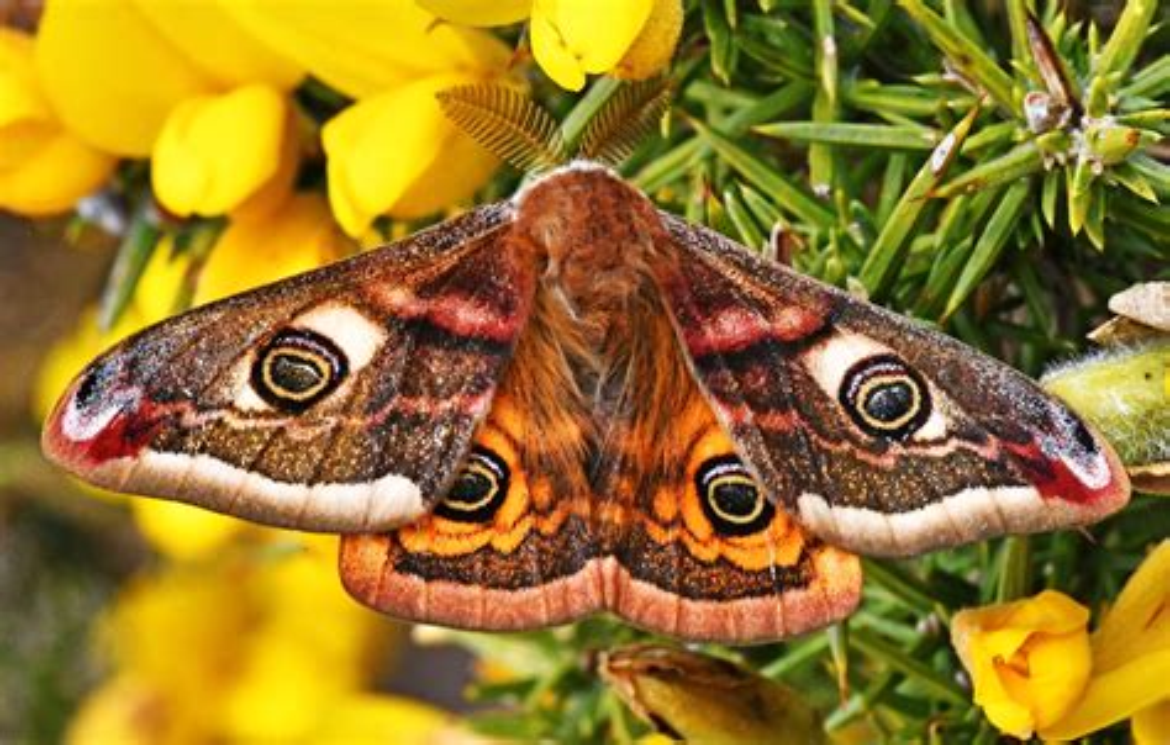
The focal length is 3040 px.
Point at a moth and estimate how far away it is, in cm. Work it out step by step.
Position in the image: (586, 423)
Edge pixels: (67, 393), (1119, 467)
Span in the image = √((1119 − 67)² + (467 − 393)²) = 1055 px
Physical span ≈ 5.6 cm
Distance from the camera = focal length × physical span ÷ span in the image = 3040 × 5.6 ÷ 1055 = 16.1 cm
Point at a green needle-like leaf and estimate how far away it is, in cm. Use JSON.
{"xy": [855, 134], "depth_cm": 16.7}
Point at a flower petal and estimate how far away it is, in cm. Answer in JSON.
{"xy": [398, 156], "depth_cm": 17.2}
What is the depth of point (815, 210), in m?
0.170
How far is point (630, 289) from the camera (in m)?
0.164
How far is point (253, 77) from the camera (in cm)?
18.4
